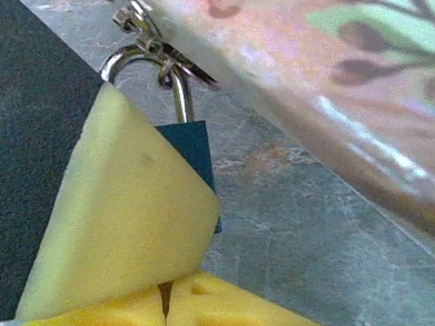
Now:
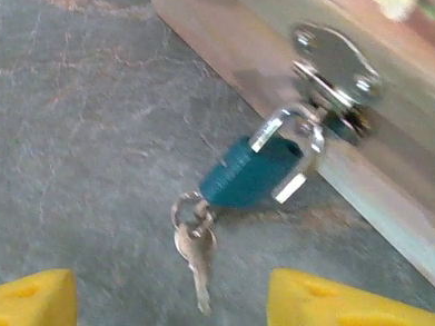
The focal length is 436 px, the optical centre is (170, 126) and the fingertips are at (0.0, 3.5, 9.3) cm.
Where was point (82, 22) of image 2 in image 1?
[74, 19]
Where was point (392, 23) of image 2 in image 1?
out of view
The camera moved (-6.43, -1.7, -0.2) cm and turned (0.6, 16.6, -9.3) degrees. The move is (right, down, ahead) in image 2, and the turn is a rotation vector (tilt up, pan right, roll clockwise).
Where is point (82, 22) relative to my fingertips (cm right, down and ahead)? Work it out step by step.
Same point in image 1: (74, 19)
Lens distortion: small
Without the rotation = (74, 19) rotated by (-0.6, -16.6, 9.3) degrees = (-49, -14)
Shift in x = -49 - 82 = -131 px
Pixels from centre = -49 - 170 = -219 px
Depth = (focal length * move right - pixels from centre * move ahead) / shift = (436 * (-6.43) - (-219) * (-0.2)) / (-131) = (-2803.48 - 43.8) / (-131) = -2847.28 / (-131) = 21.7 cm
Right of the camera = (x - centre x) * depth / focal length = (82 - 170) * 21.7 / 436 = -4.4 cm
Down from the camera = (y - centre y) * depth / focal length = (22 - 126) * 21.7 / 436 = -5.2 cm
From the fingertips = (right, down, depth) - fingertips = (-4.4, -5.2, 21.7) - (0.0, 3.5, 9.3) = (-4.4, -8.7, 12.4) cm
Would the fingertips close on that exact spot? no
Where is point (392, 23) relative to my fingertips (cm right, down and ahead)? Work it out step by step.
Same point in image 1: out of view, so can't triangulate
Depth by eye ~ 7.8 cm
Right of the camera = (x - centre x) * depth / focal length = (392 - 170) * 7.8 / 436 = 4.0 cm
Down from the camera = (y - centre y) * depth / focal length = (23 - 126) * 7.8 / 436 = -1.8 cm
From the fingertips = (right, down, depth) - fingertips = (4.0, -1.8, 7.8) - (0.0, 3.5, 9.3) = (4.0, -5.3, -1.5) cm
Would the fingertips close on that exact spot? no
